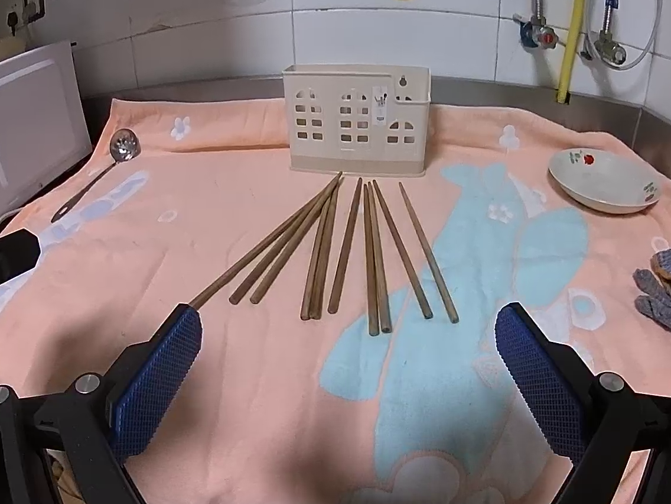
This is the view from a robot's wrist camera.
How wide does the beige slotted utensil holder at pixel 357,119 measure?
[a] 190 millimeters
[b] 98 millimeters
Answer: [a]
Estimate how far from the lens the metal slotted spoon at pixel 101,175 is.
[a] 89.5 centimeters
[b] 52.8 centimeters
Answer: [b]
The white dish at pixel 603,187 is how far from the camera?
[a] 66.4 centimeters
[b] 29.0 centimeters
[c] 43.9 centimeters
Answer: [c]
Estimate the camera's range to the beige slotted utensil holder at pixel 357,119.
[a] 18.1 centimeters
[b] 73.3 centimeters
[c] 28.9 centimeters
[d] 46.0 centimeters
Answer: [d]
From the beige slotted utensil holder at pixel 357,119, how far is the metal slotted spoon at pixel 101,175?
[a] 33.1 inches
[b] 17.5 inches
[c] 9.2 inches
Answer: [b]
